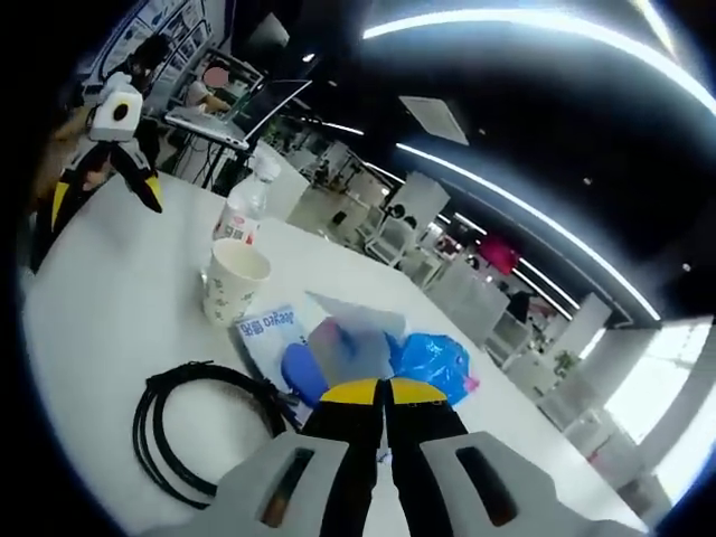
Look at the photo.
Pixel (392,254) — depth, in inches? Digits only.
116.1
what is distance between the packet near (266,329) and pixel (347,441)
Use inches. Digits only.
8.9
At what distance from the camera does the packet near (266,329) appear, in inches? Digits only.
9.9
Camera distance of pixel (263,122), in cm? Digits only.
46.9
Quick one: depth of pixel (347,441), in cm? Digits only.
6.1
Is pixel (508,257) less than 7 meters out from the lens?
Yes
